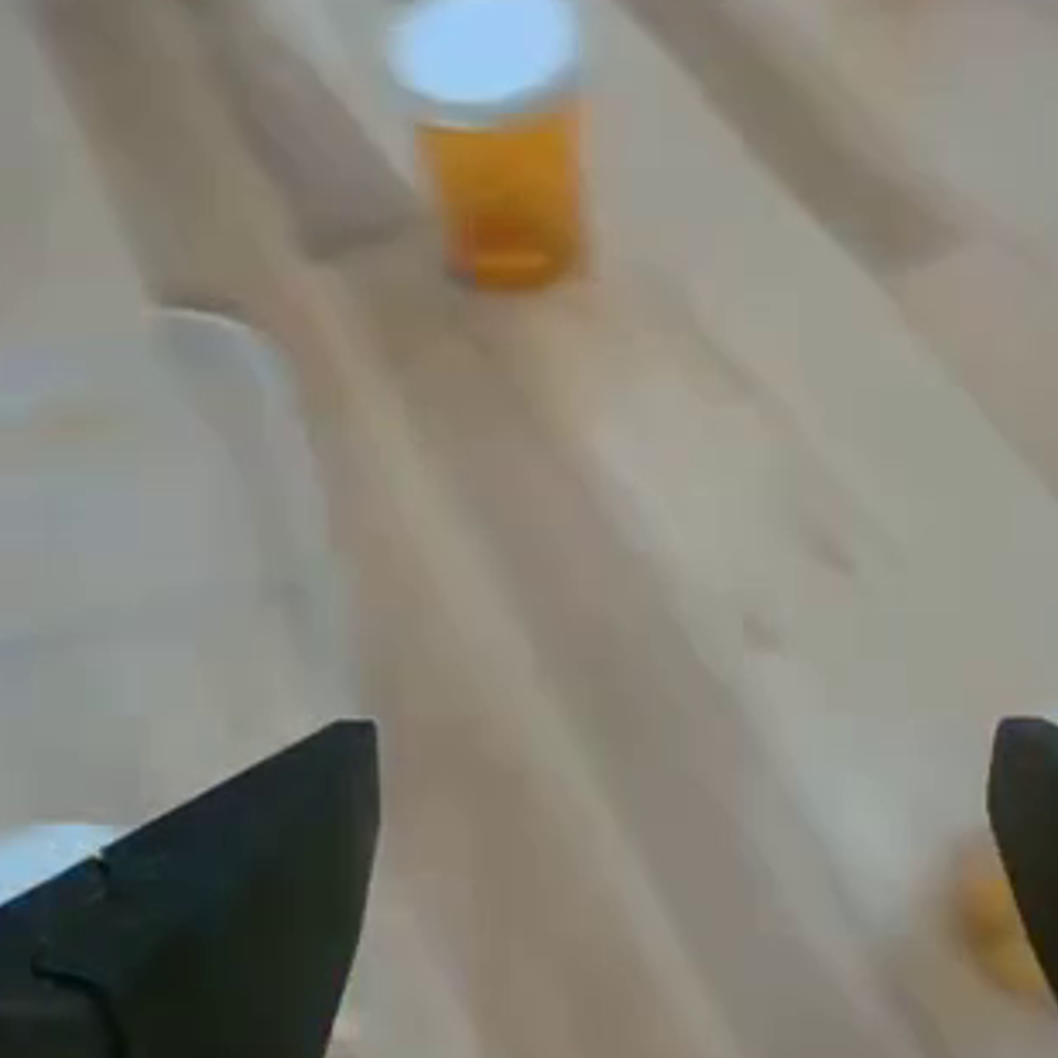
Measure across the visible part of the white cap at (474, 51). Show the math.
Physical size ≈ 4.4 cm
Endpoints: (392, 51), (580, 51)
Size in the image = 580 − 392 = 188 px
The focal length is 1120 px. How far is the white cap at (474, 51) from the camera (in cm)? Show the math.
Distance from the camera = focal length × physical size / size in the image = 1120 × 4.4 / 188 = 26.2 cm
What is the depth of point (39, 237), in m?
0.331
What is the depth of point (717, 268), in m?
0.306
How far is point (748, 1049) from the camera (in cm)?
21.2
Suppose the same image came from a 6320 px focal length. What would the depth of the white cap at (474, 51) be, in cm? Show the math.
Distance from the camera = focal length × physical size / size in the image = 6320 × 4.4 / 188 = 147.9 cm
